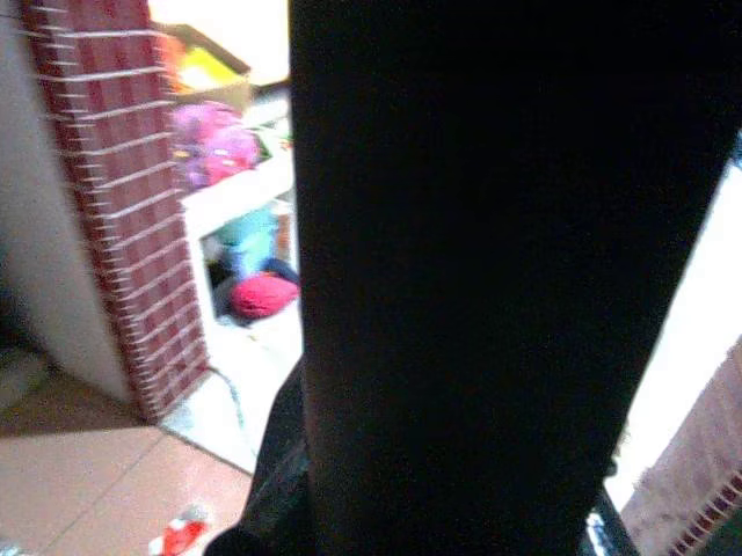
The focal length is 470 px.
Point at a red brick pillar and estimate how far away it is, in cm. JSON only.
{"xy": [101, 80], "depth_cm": 61.6}
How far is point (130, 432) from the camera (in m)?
0.910
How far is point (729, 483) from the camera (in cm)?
48.4
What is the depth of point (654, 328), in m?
0.054
